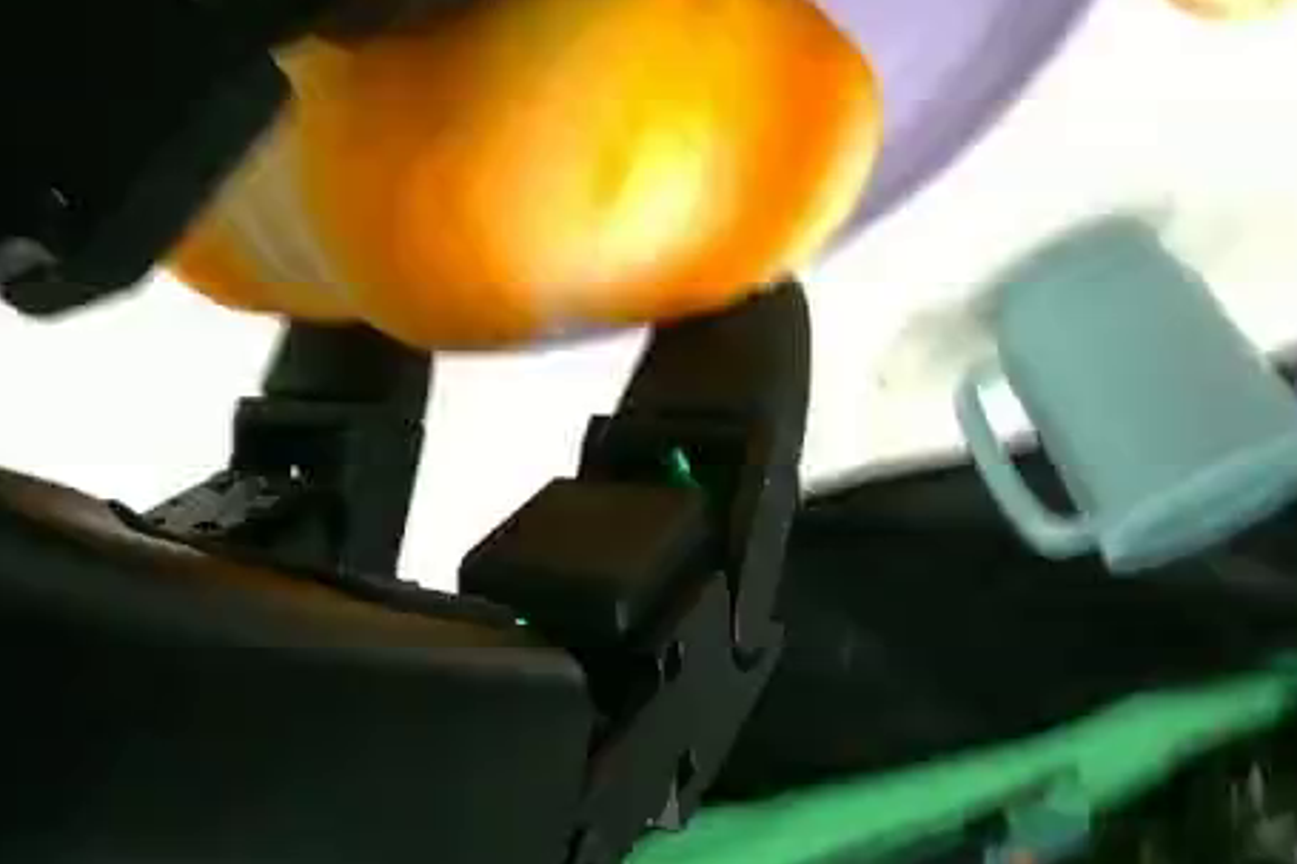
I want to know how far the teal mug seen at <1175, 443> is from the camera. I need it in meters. approx. 0.334 meters
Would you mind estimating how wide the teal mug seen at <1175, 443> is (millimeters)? approx. 92 millimeters
